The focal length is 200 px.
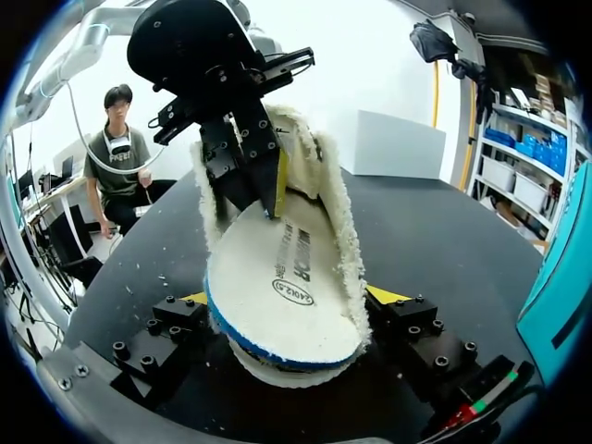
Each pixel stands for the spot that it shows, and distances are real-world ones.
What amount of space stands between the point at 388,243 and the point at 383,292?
108mm

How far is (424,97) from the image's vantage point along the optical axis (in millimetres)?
1358

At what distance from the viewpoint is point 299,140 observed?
0.116 meters

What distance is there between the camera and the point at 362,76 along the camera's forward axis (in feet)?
4.114

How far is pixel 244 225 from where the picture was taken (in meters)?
0.099

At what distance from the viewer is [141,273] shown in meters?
0.132

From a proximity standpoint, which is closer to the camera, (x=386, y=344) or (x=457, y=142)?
(x=386, y=344)

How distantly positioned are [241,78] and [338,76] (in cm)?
161.8

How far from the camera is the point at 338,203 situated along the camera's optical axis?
0.348 ft

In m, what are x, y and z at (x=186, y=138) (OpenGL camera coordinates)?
(-0.905, 0.664, -1.310)

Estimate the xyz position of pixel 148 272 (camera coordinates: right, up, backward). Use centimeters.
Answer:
(-13.5, -4.8, -13.5)

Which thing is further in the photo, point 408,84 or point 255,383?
point 408,84

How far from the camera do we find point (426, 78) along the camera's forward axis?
4.119 feet

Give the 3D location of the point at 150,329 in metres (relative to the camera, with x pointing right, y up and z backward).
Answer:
(-0.059, -0.044, -0.052)

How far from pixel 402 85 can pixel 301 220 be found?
197.6cm

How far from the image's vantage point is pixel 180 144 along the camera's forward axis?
1324 millimetres

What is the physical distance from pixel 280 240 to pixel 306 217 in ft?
0.085

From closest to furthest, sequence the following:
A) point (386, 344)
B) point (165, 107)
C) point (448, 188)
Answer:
1. point (386, 344)
2. point (165, 107)
3. point (448, 188)

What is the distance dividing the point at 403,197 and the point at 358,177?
0.113 meters

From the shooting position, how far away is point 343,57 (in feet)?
3.821

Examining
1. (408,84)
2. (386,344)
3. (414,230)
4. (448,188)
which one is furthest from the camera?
(408,84)

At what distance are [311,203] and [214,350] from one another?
0.111 meters

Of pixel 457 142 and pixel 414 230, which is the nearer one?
pixel 414 230
